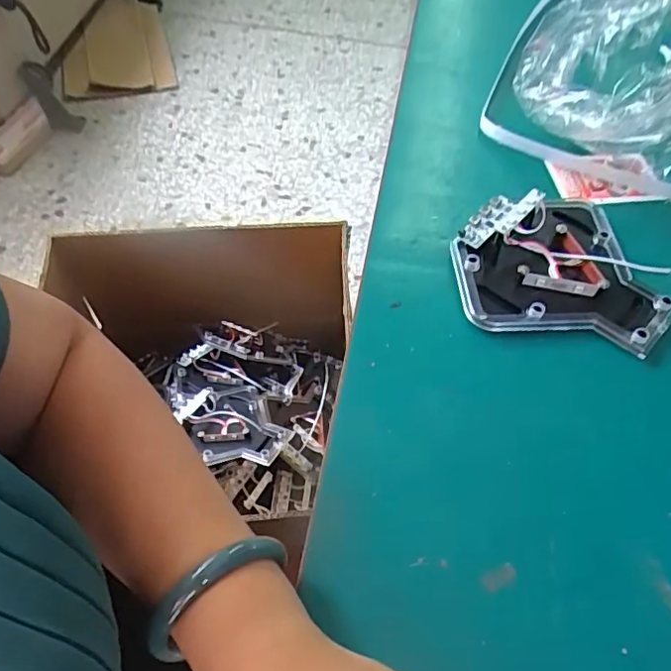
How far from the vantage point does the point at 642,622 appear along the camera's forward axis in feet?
0.864

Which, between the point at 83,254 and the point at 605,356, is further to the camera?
the point at 83,254

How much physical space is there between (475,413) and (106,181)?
1521 mm

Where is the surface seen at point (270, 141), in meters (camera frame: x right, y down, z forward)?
(-0.203, -0.588, 1.820)

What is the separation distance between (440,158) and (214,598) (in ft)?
1.293

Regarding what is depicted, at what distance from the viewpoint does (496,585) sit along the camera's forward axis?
27.3 centimetres

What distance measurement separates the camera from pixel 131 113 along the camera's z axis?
180.2 cm

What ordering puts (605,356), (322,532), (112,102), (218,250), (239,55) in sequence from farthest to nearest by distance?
(239,55), (112,102), (218,250), (605,356), (322,532)

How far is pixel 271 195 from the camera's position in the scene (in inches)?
63.90

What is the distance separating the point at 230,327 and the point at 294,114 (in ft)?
4.252

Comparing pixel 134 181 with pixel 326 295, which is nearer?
pixel 326 295

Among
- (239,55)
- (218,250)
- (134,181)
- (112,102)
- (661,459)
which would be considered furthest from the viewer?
(239,55)

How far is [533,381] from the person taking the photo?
1.149ft

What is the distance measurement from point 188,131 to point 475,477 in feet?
5.670

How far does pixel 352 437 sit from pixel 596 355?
171mm

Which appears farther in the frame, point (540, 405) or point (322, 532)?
point (540, 405)

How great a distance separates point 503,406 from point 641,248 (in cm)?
20.4

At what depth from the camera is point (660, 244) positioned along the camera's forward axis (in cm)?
44.5

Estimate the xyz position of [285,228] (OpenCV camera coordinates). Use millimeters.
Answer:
(-64, -133, 743)

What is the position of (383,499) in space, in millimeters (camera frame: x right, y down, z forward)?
(27, 94, 302)

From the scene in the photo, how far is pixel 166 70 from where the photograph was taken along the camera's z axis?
2.051m

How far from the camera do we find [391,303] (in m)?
0.385

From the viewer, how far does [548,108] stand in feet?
1.556
